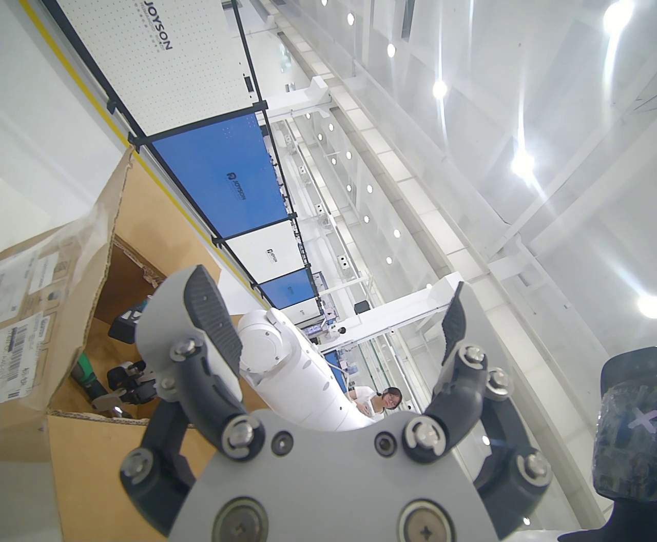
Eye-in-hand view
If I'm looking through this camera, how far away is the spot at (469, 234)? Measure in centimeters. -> It's 547.0 cm away.
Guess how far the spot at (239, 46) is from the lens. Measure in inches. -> 68.1 in, roughly.
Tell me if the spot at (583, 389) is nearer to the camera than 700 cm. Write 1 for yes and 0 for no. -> 1
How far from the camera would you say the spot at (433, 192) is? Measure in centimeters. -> I'd estimate 609.7 cm.
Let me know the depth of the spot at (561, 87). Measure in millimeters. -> Roughly 3022 mm from the viewpoint.
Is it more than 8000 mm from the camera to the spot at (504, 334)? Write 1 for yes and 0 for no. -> 0
